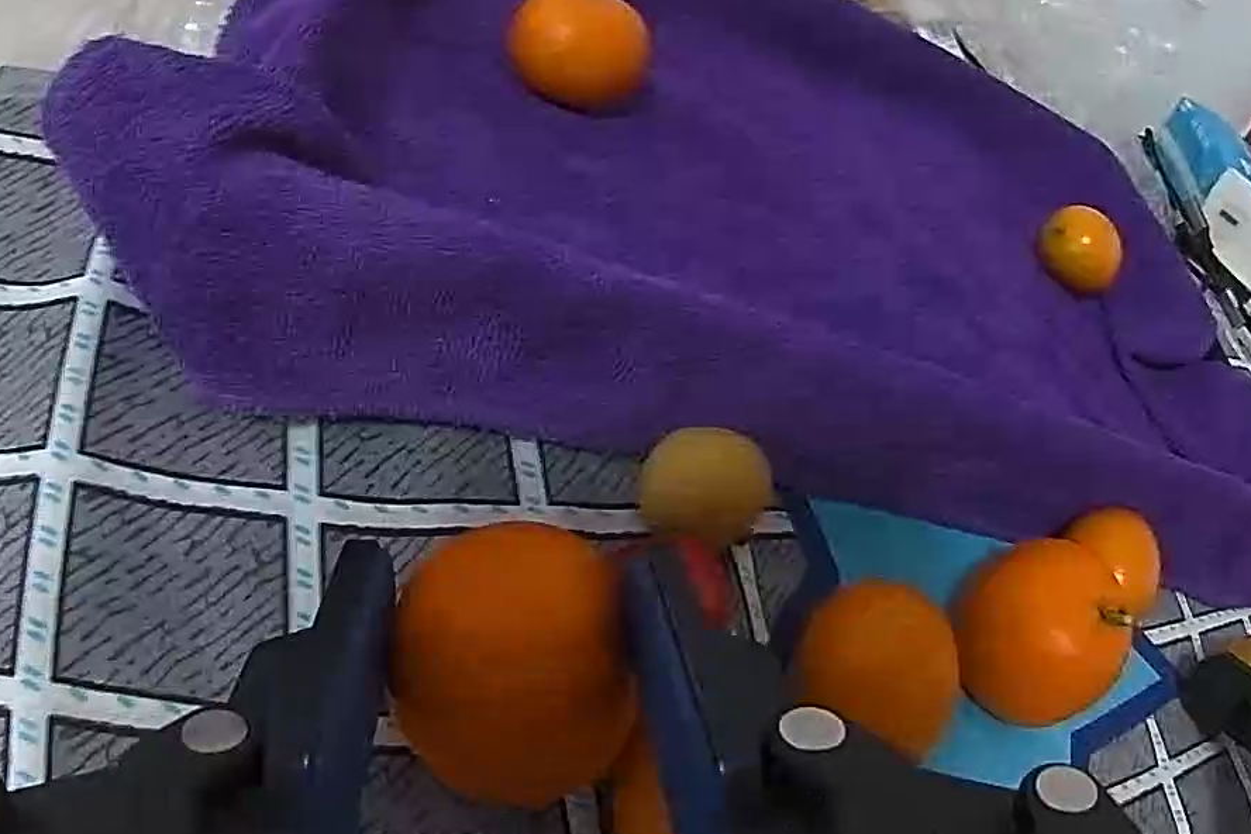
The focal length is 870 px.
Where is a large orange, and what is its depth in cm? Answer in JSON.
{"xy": [878, 661], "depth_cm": 13.1}
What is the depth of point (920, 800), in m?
0.07
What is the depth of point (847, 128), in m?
0.30
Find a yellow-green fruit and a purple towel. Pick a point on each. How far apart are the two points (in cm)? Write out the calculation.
Yellow-green fruit: pixel (706, 483), depth ≈ 15.1 cm
Purple towel: pixel (347, 210), depth ≈ 13.4 cm
Gap across the image ≈ 7.6 cm
Depth gap = 15.1 − 13.4 = 1.7 cm
Distance = √(gap across the image² + depth gap²) = √(7.6² + 1.7²) = 7.8 cm
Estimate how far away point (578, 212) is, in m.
0.21
